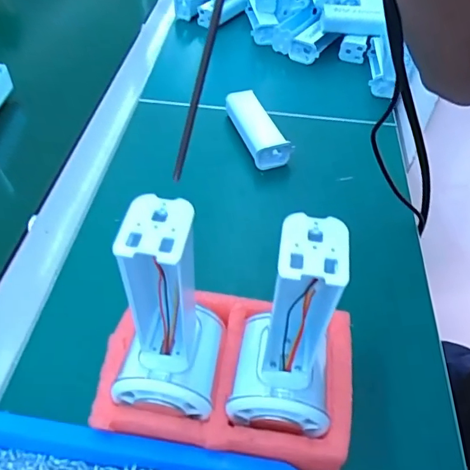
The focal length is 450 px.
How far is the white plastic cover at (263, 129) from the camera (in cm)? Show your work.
Edges: (238, 91), (279, 167)
Physical size ~ 8.9 cm
Apparent size = sqrt((279 - 238)**2 + (167 - 91)**2) = 86 px
Depth = focal length * physical size / apparent size = 450 * 8.9 / 86 = 46.6 cm
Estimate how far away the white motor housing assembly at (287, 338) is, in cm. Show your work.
Edges: (312, 217), (276, 423)
Physical size ~ 10.0 cm
Apparent size = sqrt((312 - 276)**2 + (423 - 217)**2) = 209 px
Depth = focal length * physical size / apparent size = 450 * 10.0 / 209 = 21.5 cm
